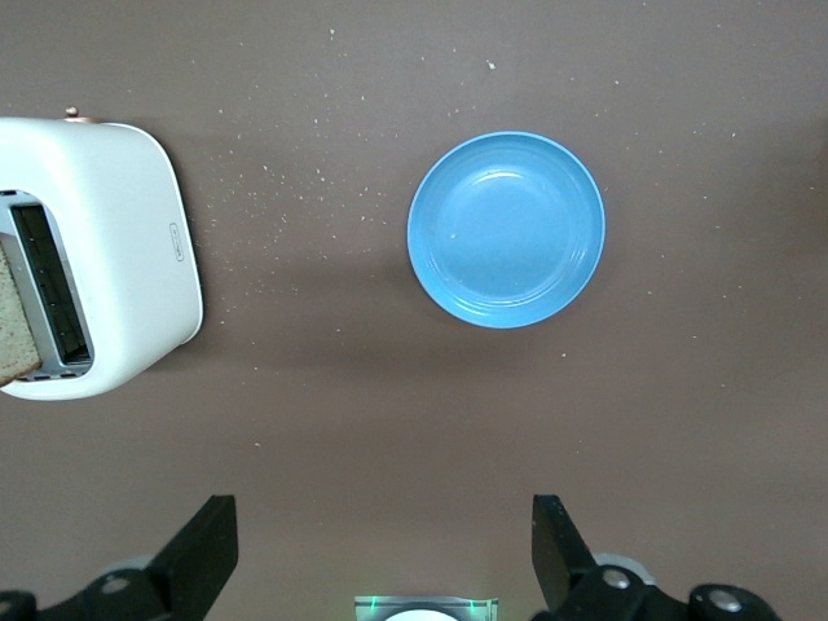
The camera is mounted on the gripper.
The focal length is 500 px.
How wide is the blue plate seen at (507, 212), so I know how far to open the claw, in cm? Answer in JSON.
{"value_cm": 19.7}
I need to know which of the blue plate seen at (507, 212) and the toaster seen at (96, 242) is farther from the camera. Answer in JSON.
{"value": "blue plate"}
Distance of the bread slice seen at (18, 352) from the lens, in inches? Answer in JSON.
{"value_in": 15.1}
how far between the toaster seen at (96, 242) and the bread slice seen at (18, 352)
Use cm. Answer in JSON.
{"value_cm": 10.6}
